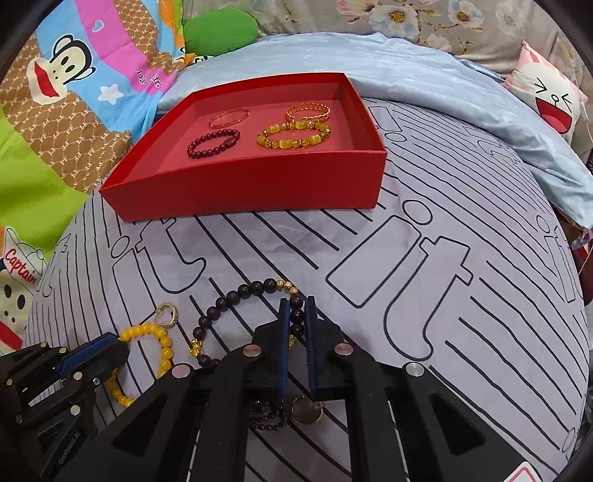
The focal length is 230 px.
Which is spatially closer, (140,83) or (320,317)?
(320,317)

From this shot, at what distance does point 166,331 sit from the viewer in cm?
12.6

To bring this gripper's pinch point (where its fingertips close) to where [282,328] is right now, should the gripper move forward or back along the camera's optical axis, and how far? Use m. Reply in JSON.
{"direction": "back", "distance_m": 0.037}

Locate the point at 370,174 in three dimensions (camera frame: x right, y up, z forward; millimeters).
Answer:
(46, 47, 135)

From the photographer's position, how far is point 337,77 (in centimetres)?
26.0

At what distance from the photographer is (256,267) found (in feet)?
0.483

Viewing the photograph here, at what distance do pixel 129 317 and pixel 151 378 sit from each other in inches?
2.03

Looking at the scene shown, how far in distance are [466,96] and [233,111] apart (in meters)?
0.423

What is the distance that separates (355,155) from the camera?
123mm

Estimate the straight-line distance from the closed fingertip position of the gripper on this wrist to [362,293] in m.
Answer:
0.038

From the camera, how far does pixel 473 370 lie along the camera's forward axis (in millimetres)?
93

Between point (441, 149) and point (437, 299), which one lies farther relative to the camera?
point (441, 149)

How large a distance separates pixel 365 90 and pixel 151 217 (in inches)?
13.11

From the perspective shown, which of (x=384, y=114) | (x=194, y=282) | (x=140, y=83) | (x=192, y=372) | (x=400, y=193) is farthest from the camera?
(x=140, y=83)

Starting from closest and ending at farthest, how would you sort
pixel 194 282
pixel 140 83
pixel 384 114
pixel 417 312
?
pixel 417 312
pixel 194 282
pixel 384 114
pixel 140 83

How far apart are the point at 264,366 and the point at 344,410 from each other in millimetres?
60

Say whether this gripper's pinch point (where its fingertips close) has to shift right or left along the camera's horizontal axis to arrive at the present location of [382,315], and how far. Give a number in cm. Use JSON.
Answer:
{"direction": "right", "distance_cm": 4.7}

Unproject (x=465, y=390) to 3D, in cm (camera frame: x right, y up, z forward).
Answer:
(9.8, -8.2, 8.7)

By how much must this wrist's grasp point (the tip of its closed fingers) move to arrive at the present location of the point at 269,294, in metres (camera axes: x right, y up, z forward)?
(-0.018, 0.010, 0.007)

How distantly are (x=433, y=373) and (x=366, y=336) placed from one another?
47mm

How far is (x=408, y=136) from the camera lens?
0.730ft

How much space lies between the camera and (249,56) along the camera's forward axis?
1.505 ft

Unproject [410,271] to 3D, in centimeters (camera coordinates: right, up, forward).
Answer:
(7.2, -1.4, 13.5)

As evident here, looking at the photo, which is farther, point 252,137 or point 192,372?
point 252,137

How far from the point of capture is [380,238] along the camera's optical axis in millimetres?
150

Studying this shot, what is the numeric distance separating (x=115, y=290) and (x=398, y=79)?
0.468m

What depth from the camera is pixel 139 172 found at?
0.201m
